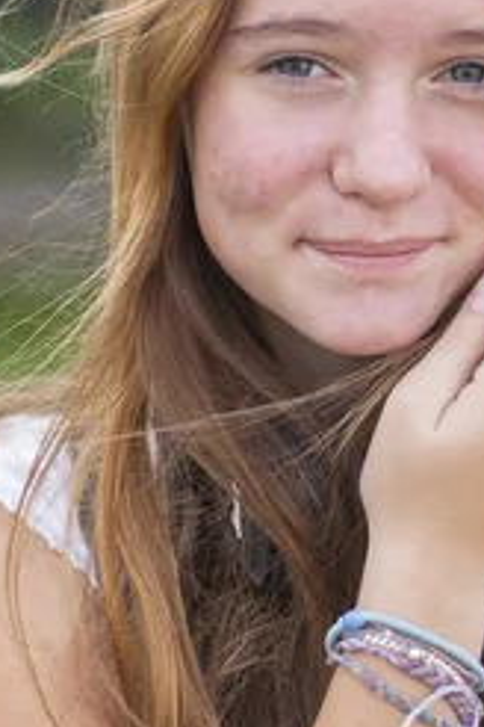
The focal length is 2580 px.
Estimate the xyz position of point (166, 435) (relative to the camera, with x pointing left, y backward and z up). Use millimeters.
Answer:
(57, -1961, -55)

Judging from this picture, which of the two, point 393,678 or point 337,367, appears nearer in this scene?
point 393,678

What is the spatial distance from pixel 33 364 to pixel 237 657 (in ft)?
1.21

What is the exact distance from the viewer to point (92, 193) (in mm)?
2198

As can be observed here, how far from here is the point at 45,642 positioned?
73.1 inches

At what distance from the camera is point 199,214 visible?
191 centimetres

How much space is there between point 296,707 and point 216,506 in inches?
6.5

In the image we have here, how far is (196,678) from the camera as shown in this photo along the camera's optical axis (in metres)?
1.87

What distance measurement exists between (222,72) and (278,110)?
0.06m

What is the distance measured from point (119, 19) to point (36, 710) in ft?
1.66

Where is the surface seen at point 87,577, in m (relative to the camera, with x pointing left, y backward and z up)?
(0.11, -1.90, -0.16)

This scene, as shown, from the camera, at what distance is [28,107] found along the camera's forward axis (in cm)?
945

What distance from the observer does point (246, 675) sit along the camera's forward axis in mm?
1920

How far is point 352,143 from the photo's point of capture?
1817 mm

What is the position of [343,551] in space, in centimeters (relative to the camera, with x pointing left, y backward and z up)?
(-8, -195, -14)

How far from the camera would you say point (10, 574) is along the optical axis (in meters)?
1.87

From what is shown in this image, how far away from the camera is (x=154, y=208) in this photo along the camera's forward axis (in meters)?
1.95

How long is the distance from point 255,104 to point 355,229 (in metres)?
0.12

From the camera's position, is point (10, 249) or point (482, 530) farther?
point (10, 249)

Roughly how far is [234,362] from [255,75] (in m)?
0.24
